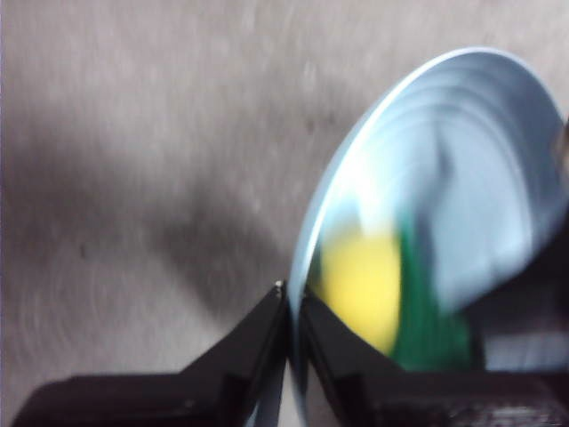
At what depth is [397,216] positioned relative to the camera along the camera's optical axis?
175 mm

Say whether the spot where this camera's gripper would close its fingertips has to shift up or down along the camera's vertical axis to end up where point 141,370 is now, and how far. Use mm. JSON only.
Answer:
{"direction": "down", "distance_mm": 60}

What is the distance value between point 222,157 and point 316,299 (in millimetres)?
180

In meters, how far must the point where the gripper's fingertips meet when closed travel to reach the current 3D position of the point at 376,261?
0.05

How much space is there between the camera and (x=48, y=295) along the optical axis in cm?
21.7

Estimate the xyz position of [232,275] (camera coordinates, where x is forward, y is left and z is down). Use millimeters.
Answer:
(259, 38, 39)

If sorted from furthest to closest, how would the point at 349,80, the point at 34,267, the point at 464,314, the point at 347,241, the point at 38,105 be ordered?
the point at 349,80, the point at 38,105, the point at 34,267, the point at 464,314, the point at 347,241

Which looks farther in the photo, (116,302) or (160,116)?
(160,116)

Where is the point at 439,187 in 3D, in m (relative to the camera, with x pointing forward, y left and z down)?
(0.187, -0.069, -0.012)

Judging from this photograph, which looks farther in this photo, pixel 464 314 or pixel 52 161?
pixel 52 161

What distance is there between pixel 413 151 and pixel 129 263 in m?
0.17

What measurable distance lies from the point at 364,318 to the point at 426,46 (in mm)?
305

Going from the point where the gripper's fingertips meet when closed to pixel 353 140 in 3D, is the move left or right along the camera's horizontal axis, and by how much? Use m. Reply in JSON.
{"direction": "right", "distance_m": 0.021}

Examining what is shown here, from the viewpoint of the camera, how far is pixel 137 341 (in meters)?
0.23

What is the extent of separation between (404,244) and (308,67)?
0.651ft

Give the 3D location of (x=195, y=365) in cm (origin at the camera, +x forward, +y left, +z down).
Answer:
(8.3, 2.0, 3.1)

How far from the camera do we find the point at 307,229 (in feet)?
0.40

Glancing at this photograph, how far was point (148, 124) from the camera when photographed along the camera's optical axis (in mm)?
259

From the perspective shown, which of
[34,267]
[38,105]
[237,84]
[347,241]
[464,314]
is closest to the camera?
[347,241]

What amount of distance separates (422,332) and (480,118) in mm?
100

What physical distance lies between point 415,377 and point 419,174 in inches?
5.31

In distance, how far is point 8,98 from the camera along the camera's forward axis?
0.23m

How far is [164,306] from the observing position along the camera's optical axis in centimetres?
23.8

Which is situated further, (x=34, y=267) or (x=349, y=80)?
(x=349, y=80)

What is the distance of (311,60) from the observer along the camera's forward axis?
12.83 inches

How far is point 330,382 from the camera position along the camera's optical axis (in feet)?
0.25

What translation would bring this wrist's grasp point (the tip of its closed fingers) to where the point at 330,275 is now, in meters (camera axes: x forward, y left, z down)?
(0.016, -0.014, -0.004)
